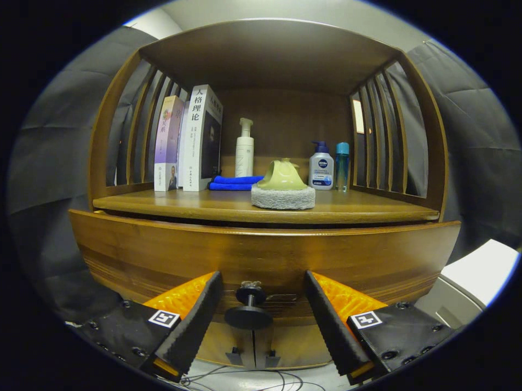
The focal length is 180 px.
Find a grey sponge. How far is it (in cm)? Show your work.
Location: (266, 199)
Edge pixels: (250, 196), (314, 198)
Apparent size = sqrt((314 - 250)^2 + (198 - 196)^2) = 64 px
Actual size ≈ 7.0 cm
Distance = focal length * actual size / apparent size = 180 * 7.0 / 64 = 19.7 cm
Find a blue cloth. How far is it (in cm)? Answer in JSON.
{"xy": [244, 179], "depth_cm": 36.1}
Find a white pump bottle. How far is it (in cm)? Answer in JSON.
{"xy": [244, 141], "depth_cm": 40.1}
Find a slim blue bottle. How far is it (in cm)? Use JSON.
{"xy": [342, 147], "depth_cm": 40.9}
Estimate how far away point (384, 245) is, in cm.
14.1
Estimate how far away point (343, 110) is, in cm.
47.2
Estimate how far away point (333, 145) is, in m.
0.495
